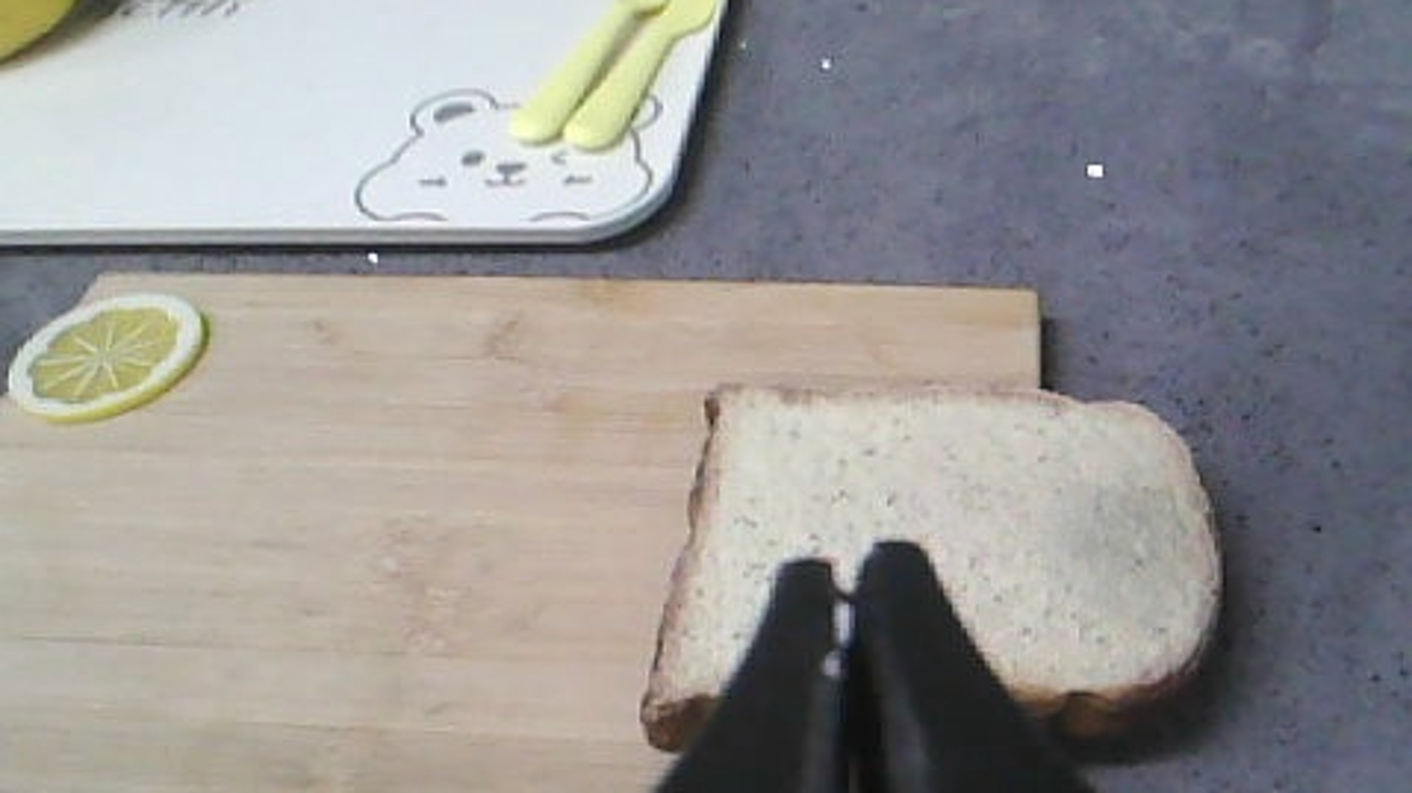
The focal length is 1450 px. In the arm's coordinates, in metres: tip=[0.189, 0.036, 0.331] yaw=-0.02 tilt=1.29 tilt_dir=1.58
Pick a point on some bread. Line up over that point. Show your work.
Bread: pixel (1056, 511)
Where the gripper would land: below the picture
Gap right in the picture ≈ 0.033 m
Gap up in the picture ≈ 0.190 m
Picture right, in the arm's axes = (cos(yaw), sin(yaw)) = (cos(-0.02), sin(-0.02)) = (1.000, -0.020)
Picture up, in the arm's axes = (-sin(yaw), cos(yaw)) = (0.020, 1.000)
Move = gap right * picture right + gap up * picture up = 0.033 * (1.000, -0.020) + 0.190 * (0.020, 1.000) = (0.037, 0.189) m
Target = tip + move = (0.189, 0.036) + (0.037, 0.189) = (0.226, 0.225) m
Length of the move = sqrt(0.037^2 + 0.189^2) = 0.193 m
Lined up before moving (within 0.02 m)? 0.193 >= 0.02, so no
